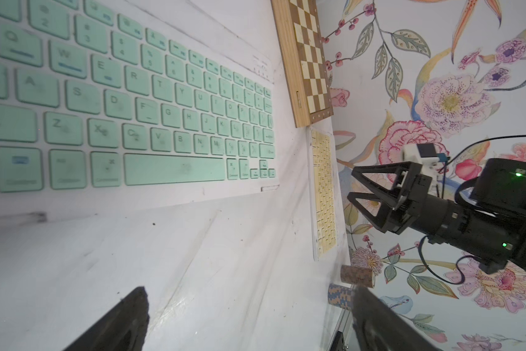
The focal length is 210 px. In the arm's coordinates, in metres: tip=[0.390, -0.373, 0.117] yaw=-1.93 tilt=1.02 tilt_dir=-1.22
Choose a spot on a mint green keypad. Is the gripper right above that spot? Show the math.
Mint green keypad: pixel (63, 127)
Spot straight below the gripper: (147, 262)
Error right in the image ~ -0.060 m
Error up in the image ~ 0.077 m
Image right, in the arm's axes = (cos(yaw), sin(yaw)) = (cos(-1.93), sin(-1.93)) = (-0.352, -0.936)
Image up, in the arm's axes = (-sin(yaw), cos(yaw)) = (0.936, -0.352)
Move = error right * image right + error up * image up = -0.060 * (-0.352, -0.936) + 0.077 * (0.936, -0.352) = (0.093, 0.029) m
Goal = tip + move = (0.390, -0.373) + (0.093, 0.029) = (0.483, -0.344) m
Distance to move = sqrt(0.093**2 + 0.029**2) = 0.097 m
Lined up (within 0.02 m)? 0.097 >= 0.02, so no
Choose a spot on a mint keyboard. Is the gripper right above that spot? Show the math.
Mint keyboard: pixel (90, 103)
Spot straight below the gripper: (147, 262)
Error right in the image ~ -0.050 m
Error up in the image ~ 0.091 m
Image right, in the arm's axes = (cos(yaw), sin(yaw)) = (cos(-1.93), sin(-1.93)) = (-0.352, -0.936)
Image up, in the arm's axes = (-sin(yaw), cos(yaw)) = (0.936, -0.352)
Move = error right * image right + error up * image up = -0.050 * (-0.352, -0.936) + 0.091 * (0.936, -0.352) = (0.103, 0.015) m
Goal = tip + move = (0.390, -0.373) + (0.103, 0.015) = (0.493, -0.358) m
Distance to move = sqrt(0.103**2 + 0.015**2) = 0.104 m
Lined up (within 0.02 m)? 0.104 >= 0.02, so no
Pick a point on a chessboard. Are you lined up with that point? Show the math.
Chessboard: pixel (296, 13)
Spot straight below the gripper: (147, 262)
Error right in the image ~ 0.192 m
Error up in the image ~ 0.318 m
Image right, in the arm's axes = (cos(yaw), sin(yaw)) = (cos(-1.93), sin(-1.93)) = (-0.352, -0.936)
Image up, in the arm's axes = (-sin(yaw), cos(yaw)) = (0.936, -0.352)
Move = error right * image right + error up * image up = 0.192 * (-0.352, -0.936) + 0.318 * (0.936, -0.352) = (0.230, -0.292) m
Goal = tip + move = (0.390, -0.373) + (0.230, -0.292) = (0.620, -0.665) m
Distance to move = sqrt(0.230**2 + (-0.292)**2) = 0.372 m
Lined up (within 0.02 m)? 0.372 >= 0.02, so no
